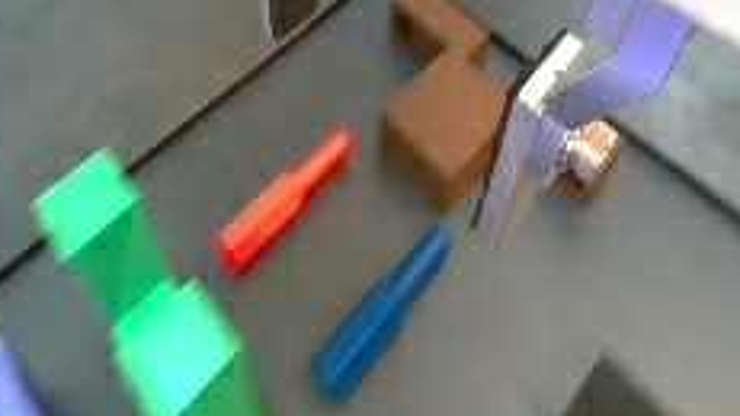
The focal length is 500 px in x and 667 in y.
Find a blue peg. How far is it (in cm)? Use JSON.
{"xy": [379, 315], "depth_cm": 26.9}
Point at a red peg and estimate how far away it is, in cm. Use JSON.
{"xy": [283, 203], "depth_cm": 30.7}
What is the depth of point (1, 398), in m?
0.21
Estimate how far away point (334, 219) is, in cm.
32.3
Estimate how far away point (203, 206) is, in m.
0.33
